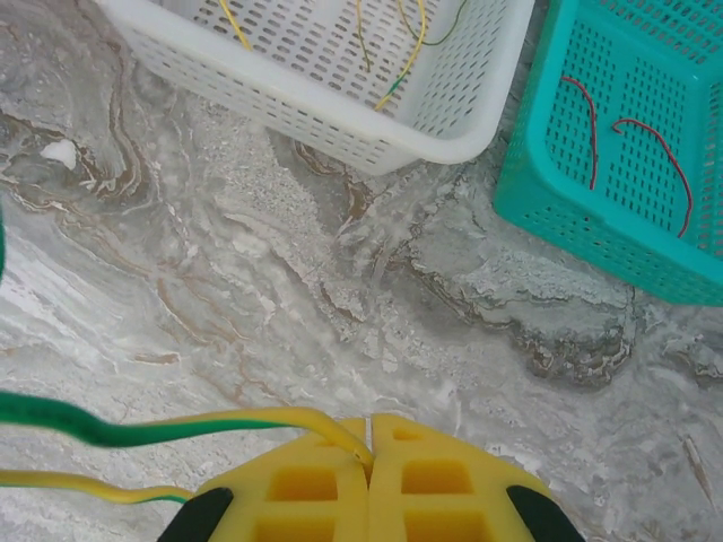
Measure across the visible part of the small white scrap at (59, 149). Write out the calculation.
True span ~ 1.9 cm
Endpoints: (48, 144), (76, 157)
Apparent span = sqrt((76 - 48)**2 + (157 - 144)**2) = 31 px
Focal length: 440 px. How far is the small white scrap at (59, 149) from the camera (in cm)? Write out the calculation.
Depth = focal length * true span / apparent span = 440 * 1.9 / 31 = 27.0 cm
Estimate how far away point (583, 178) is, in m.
0.401
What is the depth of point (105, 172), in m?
0.287
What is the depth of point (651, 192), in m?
0.418
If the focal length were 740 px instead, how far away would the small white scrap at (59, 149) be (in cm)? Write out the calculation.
Depth = focal length * true span / apparent span = 740 * 1.9 / 31 = 45.4 cm
